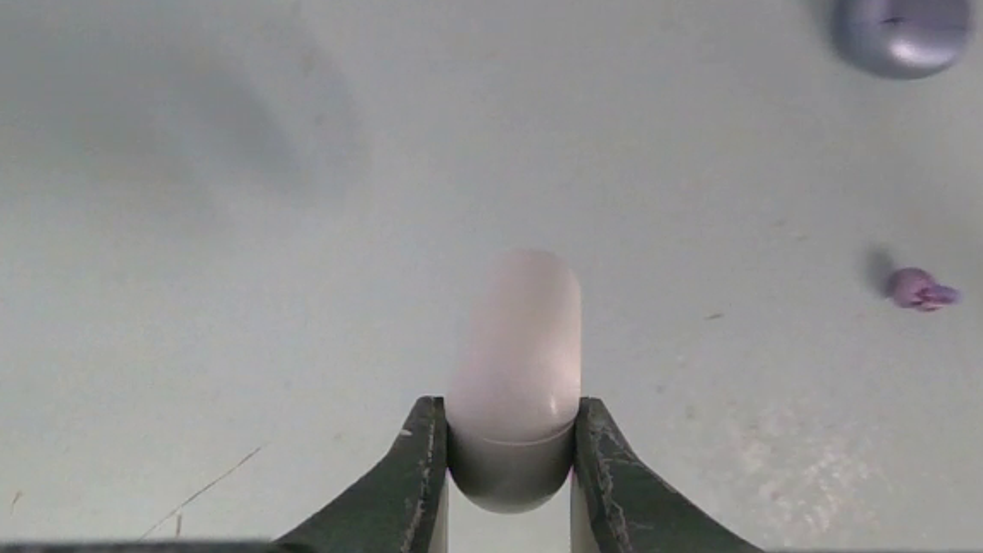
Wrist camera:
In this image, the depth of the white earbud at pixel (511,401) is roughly 12.8 cm.
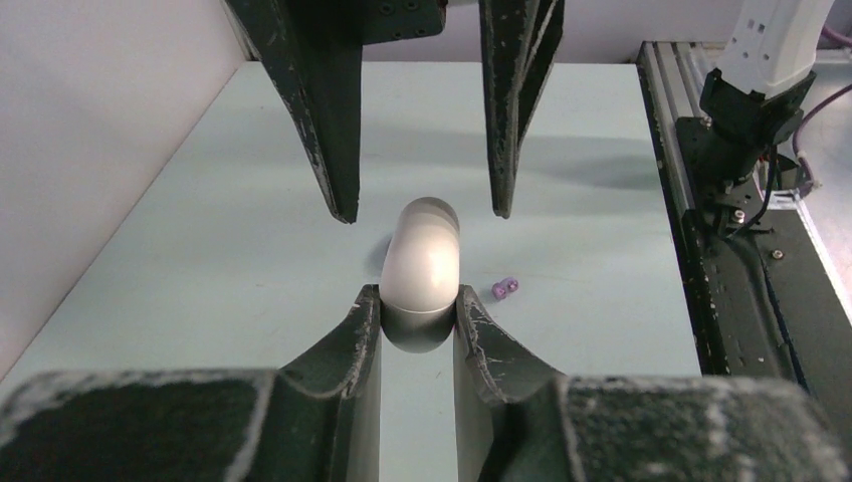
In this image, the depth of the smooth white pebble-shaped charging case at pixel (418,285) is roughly 12.5 cm.
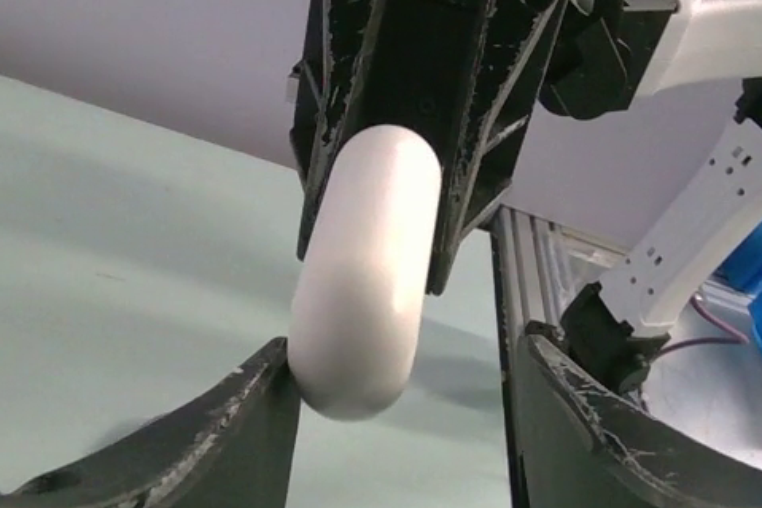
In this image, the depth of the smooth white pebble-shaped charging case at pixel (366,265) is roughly 12.0 cm.
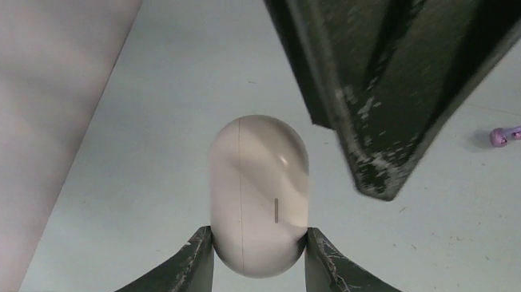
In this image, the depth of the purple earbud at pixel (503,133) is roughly 31.2 cm.
